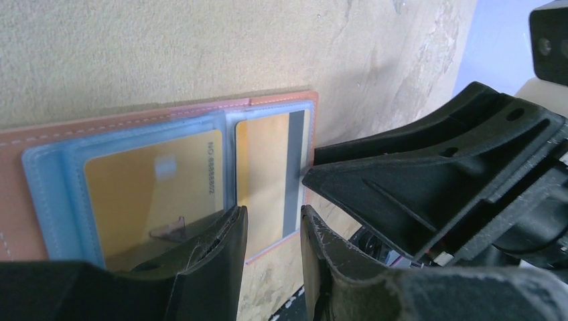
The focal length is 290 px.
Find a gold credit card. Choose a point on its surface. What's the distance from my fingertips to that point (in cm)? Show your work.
Where the fingertips would meet: pixel (273, 212), depth ≈ 14.8 cm
Gold credit card: pixel (155, 183), depth ≈ 10.8 cm
Forward = object depth − fingertip depth = 10.8 − 14.8 = -4.0 cm
Right of the fingertips ≈ -4.3 cm
Down from the fingertips ≈ -1.7 cm
Total distance = √(forward² + right² + down²) = √((-4.0)² + (-4.3)² + (-1.7)²) = 6.1 cm
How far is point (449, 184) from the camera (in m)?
0.157
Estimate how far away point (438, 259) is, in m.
0.163
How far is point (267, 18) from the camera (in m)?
0.140
